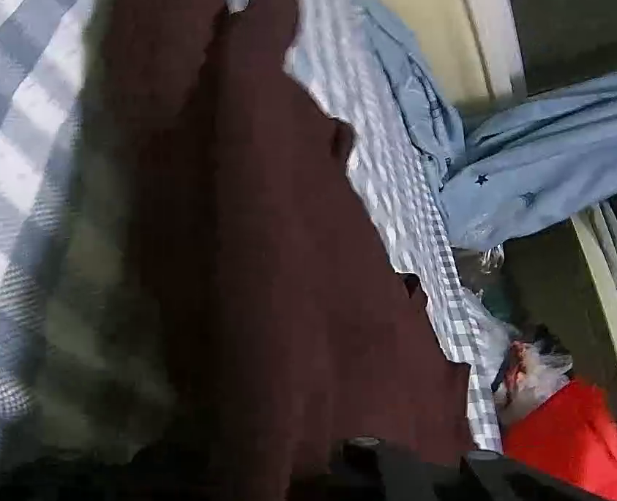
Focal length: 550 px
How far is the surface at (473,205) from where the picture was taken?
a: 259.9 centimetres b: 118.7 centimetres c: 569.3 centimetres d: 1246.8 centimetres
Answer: b
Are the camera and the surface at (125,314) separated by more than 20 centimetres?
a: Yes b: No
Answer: b
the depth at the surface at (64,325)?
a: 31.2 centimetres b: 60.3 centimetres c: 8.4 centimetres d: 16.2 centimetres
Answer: c
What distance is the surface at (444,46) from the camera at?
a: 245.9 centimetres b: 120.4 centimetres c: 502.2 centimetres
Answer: b
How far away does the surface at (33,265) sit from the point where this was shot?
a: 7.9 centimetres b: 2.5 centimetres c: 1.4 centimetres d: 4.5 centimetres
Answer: a
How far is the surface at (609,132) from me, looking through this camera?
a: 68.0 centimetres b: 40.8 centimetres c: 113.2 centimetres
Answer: c
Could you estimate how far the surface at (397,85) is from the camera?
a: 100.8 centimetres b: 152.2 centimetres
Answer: a
